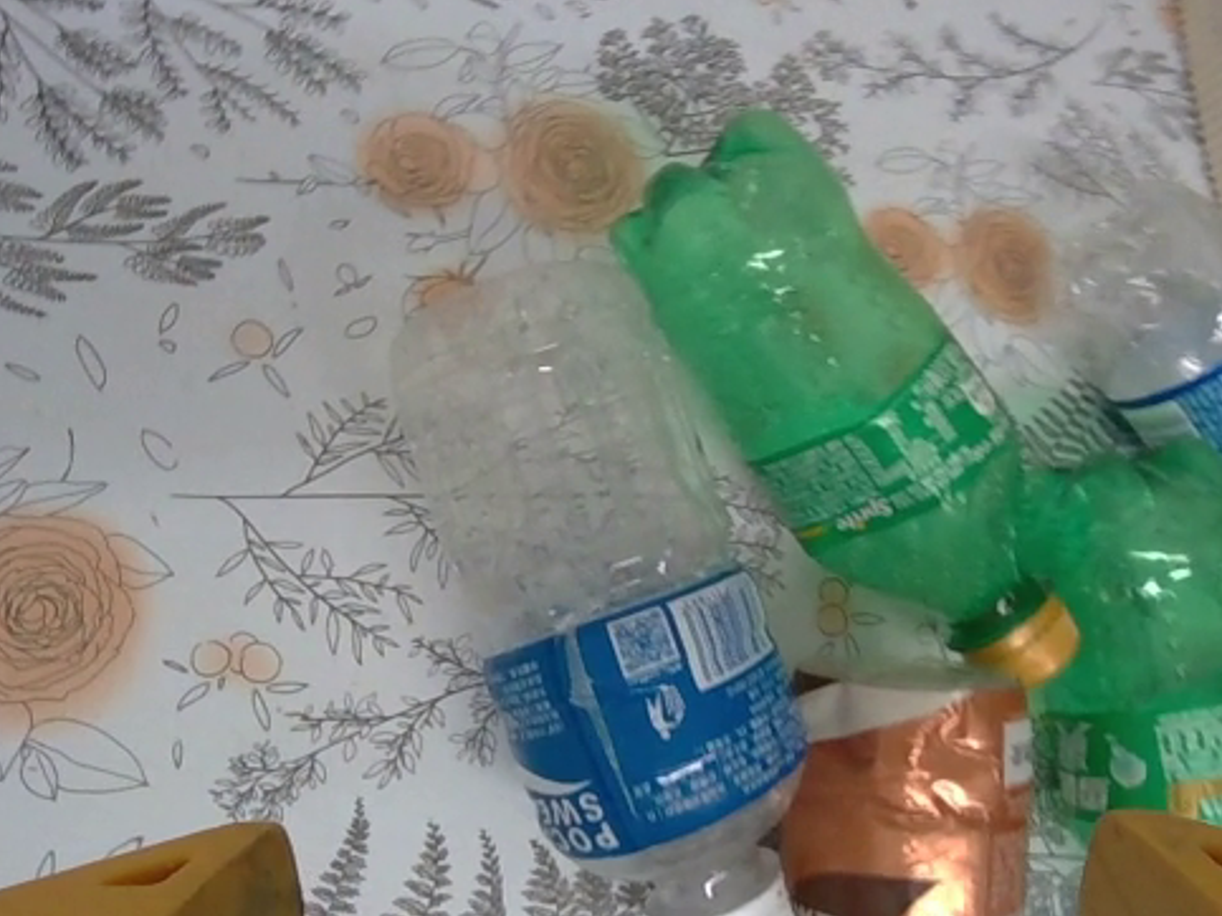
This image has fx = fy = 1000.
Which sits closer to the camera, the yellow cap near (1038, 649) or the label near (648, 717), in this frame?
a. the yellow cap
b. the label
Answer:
b
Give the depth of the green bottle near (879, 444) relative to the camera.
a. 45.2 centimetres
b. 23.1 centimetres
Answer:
b
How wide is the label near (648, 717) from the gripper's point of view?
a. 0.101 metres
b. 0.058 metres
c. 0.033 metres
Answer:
b
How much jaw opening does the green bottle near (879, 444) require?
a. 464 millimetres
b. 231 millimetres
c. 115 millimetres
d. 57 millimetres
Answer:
d
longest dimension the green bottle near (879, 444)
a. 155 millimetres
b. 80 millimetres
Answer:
a
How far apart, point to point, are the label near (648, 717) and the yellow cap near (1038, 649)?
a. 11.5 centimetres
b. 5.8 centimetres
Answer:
a
